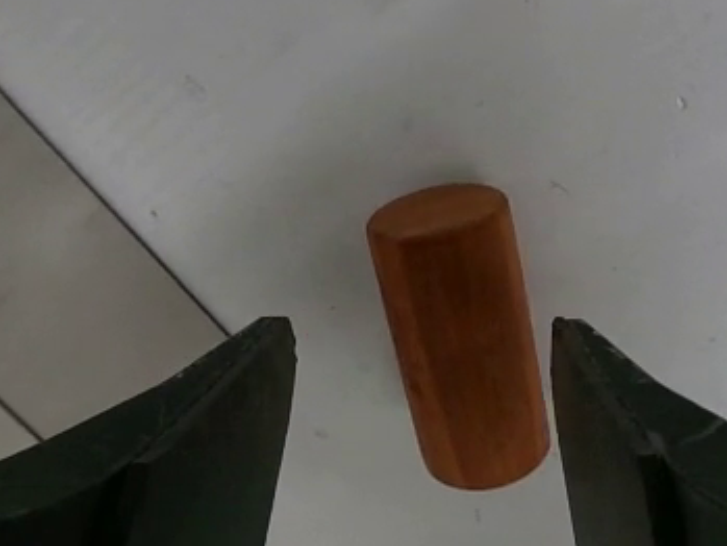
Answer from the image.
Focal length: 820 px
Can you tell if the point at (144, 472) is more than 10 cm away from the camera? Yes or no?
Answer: No
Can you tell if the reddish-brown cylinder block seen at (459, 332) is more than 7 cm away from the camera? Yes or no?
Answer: Yes
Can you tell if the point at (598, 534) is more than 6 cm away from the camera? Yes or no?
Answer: Yes
